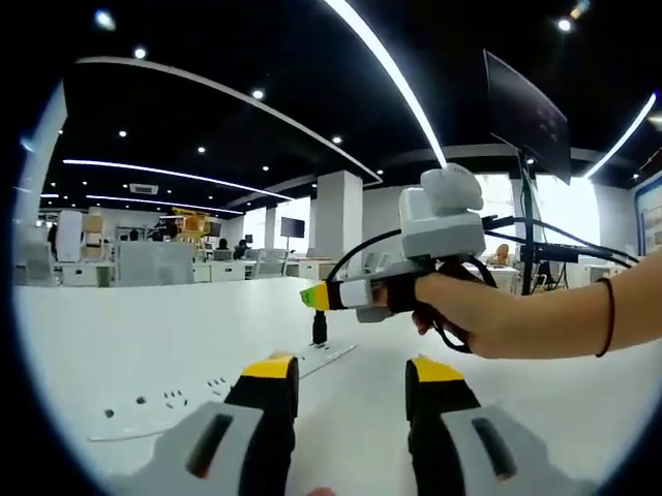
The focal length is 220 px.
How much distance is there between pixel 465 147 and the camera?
3.120 metres

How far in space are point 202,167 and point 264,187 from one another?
1945 millimetres

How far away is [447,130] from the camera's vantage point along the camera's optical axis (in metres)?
2.796

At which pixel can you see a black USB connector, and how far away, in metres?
(320,329), 0.233 metres

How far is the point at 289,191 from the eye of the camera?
18.832 ft

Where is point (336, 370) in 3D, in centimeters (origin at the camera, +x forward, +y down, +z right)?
(18.8, 11.1, -1.0)

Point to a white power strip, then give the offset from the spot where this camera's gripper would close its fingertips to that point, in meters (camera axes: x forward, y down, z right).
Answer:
(197, 398), offset (-0.016, 0.059, -0.112)

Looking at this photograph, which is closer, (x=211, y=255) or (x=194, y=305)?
(x=194, y=305)

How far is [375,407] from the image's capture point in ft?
0.432

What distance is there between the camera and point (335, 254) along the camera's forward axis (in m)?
4.145

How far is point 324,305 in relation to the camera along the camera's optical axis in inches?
8.03

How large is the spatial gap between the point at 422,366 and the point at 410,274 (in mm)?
69

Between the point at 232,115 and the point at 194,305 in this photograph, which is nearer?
the point at 194,305

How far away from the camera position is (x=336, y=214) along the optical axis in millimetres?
4176

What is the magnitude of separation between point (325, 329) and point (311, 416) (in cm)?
12.2

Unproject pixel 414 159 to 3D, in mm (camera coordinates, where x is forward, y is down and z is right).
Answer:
(4006, -1925, 1367)

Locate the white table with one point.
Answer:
[114, 332]

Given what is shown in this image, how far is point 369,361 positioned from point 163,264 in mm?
1143

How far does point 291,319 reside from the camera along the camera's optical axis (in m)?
0.339

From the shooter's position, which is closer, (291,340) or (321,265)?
(291,340)

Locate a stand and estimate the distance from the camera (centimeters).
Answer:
(527, 207), 55.2 centimeters
